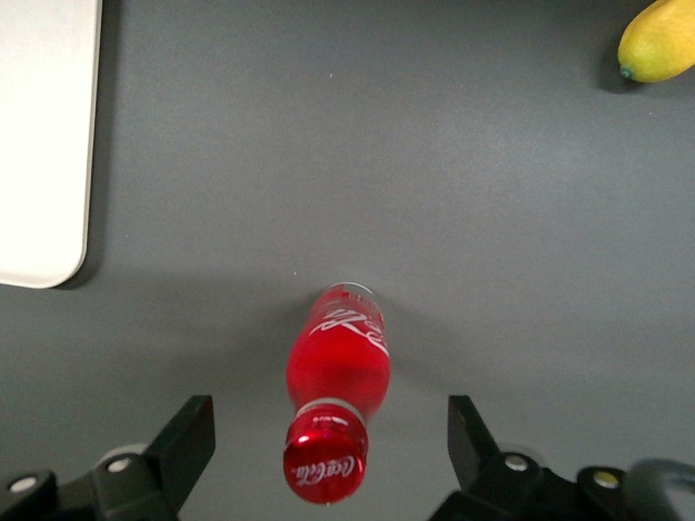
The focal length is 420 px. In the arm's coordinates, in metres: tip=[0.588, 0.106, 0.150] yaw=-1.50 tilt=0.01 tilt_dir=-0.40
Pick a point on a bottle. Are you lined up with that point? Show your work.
Bottle: pixel (339, 364)
Going straight down, the gripper lands at: (326, 404)
Gap right in the picture ≈ 0.004 m
Gap up in the picture ≈ 0.007 m
Picture right, in the arm's axes = (cos(yaw), sin(yaw)) = (cos(-1.50), sin(-1.50)) = (0.071, -0.997)
Picture up, in the arm's axes = (-sin(yaw), cos(yaw)) = (0.997, 0.071)
Move = gap right · picture right + gap up · picture up = 0.004 · (0.071, -0.997) + 0.007 · (0.997, 0.071) = (0.007, -0.003) m
Target = tip + move = (0.588, 0.106) + (0.007, -0.003) = (0.595, 0.103) m
Length of the move = √(0.007² + (-0.003)²) = 0.008 m
Lined up (within 0.02 m)? 0.008 < 0.02, so yes
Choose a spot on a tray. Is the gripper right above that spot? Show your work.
Tray: pixel (45, 142)
Going straight down, the gripper lands at: (326, 404)
Gap right in the picture ≈ -0.205 m
Gap up in the picture ≈ 0.124 m
Picture right, in the arm's axes = (cos(yaw), sin(yaw)) = (cos(-1.50), sin(-1.50)) = (0.071, -0.997)
Picture up, in the arm's axes = (-sin(yaw), cos(yaw)) = (0.997, 0.071)
Move = gap right · picture right + gap up · picture up = -0.205 · (0.071, -0.997) + 0.124 · (0.997, 0.071) = (0.109, 0.213) m
Target = tip + move = (0.588, 0.106) + (0.109, 0.213) = (0.697, 0.319) m
Length of the move = √(0.109² + 0.213²) = 0.239 m
Lined up (within 0.02 m)? 0.239 ≥ 0.02, so no
